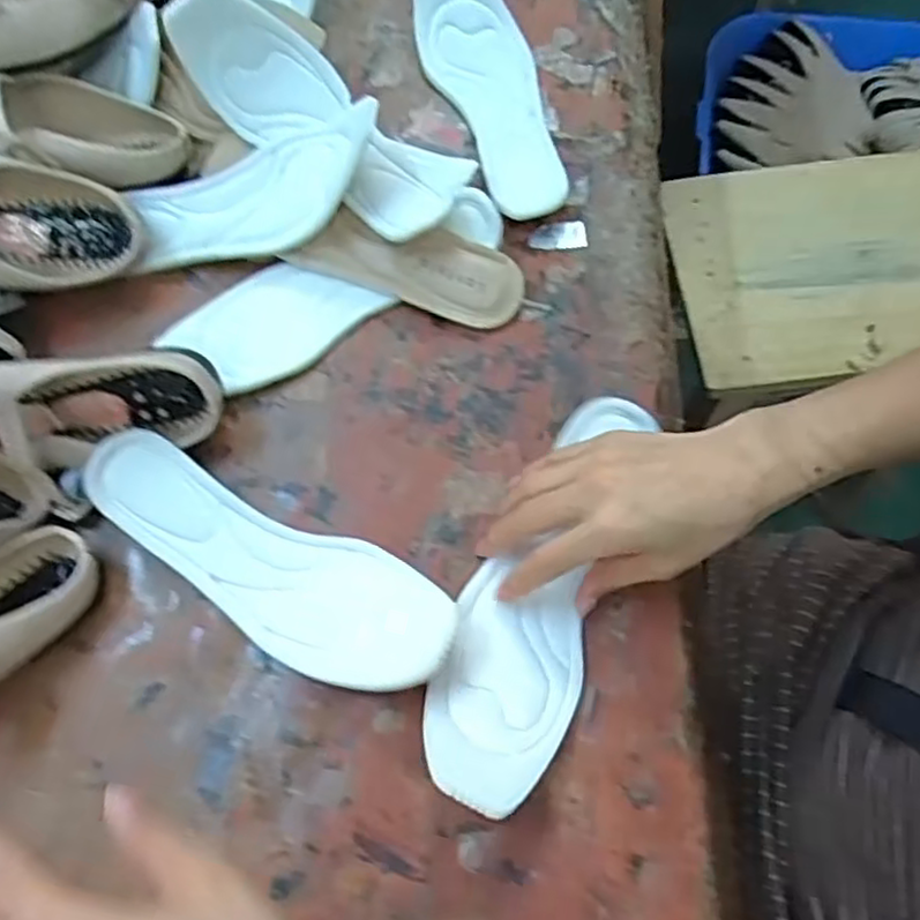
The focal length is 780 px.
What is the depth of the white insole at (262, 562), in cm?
44.0
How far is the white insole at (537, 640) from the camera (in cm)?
43.0
